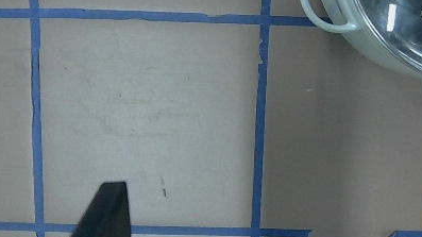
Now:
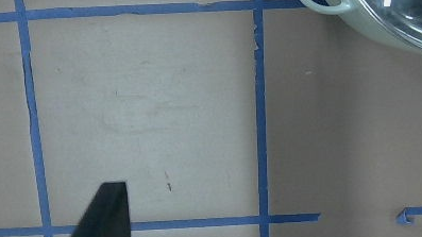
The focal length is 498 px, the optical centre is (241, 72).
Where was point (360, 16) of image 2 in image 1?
[365, 37]
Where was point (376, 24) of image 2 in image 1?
[380, 46]
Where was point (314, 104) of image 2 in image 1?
[312, 121]
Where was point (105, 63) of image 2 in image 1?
[112, 65]
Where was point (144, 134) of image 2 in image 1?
[143, 138]
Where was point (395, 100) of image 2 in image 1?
[392, 123]
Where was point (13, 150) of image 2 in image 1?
[13, 144]
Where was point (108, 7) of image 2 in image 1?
[120, 12]
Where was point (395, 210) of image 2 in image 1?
[386, 233]
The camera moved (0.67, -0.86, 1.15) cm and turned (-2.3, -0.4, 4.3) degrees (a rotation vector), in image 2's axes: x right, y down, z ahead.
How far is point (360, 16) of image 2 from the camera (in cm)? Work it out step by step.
Match in image 1: (365, 37)
Lens distortion: small
With the camera's turn undone = (365, 37) rotated by (2.3, 0.4, -4.3) degrees = (365, 7)
Shift in y = 7 - 16 = -9 px, too small to triangulate
Depth ≈ 39.5 cm
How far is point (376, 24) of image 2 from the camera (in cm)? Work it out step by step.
Match in image 1: (380, 46)
Lens distortion: small
With the camera's turn undone = (380, 46) rotated by (2.3, 0.4, -4.3) degrees = (381, 15)
Shift in y = 15 - 24 = -9 px, too small to triangulate
Depth ≈ 37.9 cm
